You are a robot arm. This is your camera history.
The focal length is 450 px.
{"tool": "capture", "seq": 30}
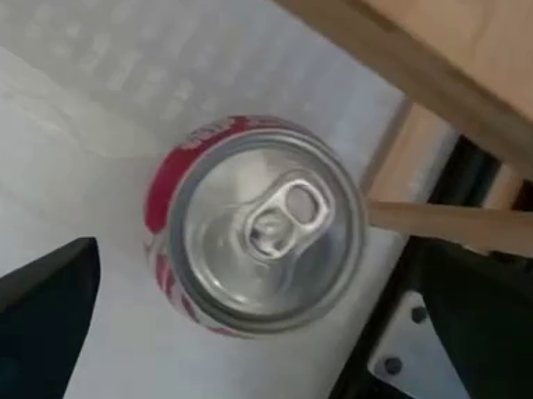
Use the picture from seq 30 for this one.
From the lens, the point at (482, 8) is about 8.7 cm away.
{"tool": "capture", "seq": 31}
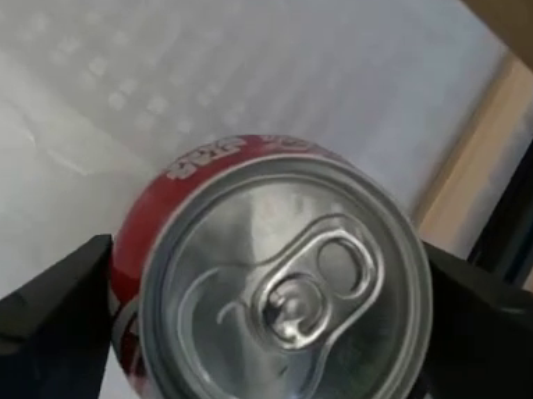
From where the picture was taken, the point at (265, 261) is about 8.3 cm away.
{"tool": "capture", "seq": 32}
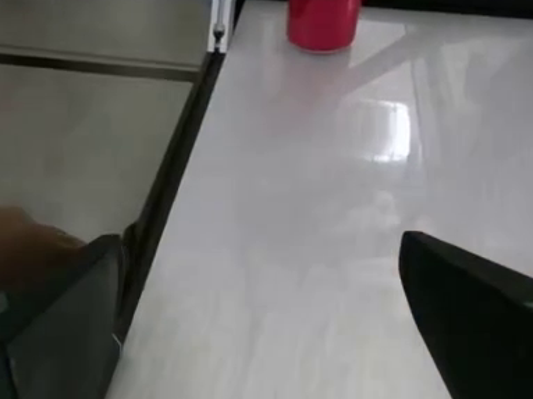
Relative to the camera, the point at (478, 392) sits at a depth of 8.7 cm.
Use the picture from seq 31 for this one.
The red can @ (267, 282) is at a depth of 8.3 cm.
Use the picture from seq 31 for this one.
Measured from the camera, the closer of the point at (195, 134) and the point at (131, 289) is the point at (131, 289).
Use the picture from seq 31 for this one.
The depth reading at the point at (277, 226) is 8.4 cm.
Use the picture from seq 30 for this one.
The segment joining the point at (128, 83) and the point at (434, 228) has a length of 16.2 cm.
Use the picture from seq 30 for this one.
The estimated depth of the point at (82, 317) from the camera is 9.2 cm.
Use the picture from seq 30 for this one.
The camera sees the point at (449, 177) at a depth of 26.2 cm.
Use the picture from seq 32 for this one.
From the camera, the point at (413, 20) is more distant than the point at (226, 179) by 14.9 cm.
